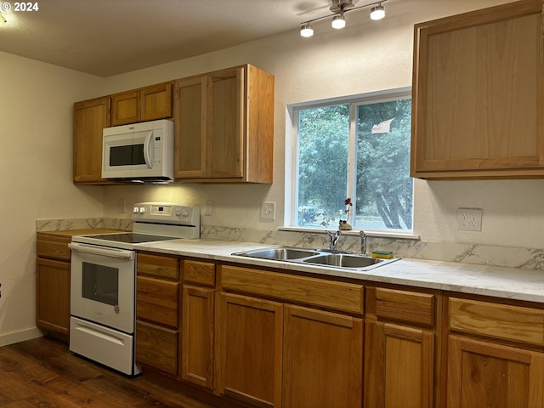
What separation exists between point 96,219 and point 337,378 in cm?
295

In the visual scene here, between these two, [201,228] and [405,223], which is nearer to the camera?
[405,223]

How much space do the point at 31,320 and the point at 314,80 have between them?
303 cm

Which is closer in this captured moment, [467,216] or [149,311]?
[467,216]

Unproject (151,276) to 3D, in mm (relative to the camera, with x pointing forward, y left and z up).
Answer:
(2643, 761, -460)

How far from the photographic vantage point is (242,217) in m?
3.05

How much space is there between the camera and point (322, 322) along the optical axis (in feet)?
6.40

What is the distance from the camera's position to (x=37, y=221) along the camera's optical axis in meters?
3.56

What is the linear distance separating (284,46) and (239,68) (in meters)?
0.42

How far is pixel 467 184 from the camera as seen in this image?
85.4 inches

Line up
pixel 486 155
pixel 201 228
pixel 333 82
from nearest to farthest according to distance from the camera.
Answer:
pixel 486 155, pixel 333 82, pixel 201 228

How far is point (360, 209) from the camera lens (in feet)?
8.64

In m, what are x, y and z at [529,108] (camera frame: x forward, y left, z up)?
(1.73, -1.06, 0.40)

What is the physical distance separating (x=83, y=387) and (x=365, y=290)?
193cm

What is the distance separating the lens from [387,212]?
2.53 metres

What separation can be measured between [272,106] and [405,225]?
120 cm

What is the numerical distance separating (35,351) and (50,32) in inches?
93.2

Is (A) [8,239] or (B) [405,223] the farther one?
(A) [8,239]

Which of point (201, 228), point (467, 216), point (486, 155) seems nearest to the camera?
point (486, 155)

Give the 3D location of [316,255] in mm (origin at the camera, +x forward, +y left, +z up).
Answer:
(2439, -261, -300)

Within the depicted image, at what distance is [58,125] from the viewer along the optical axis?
3715 mm

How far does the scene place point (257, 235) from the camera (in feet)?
9.70

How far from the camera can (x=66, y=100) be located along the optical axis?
3.77m
